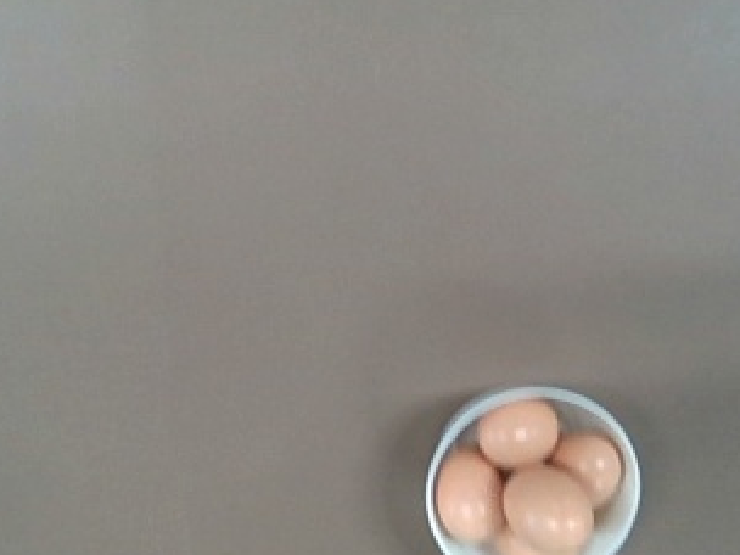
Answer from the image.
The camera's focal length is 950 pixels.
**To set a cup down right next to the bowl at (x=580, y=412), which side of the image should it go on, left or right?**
right

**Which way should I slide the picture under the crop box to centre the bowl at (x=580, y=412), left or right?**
left

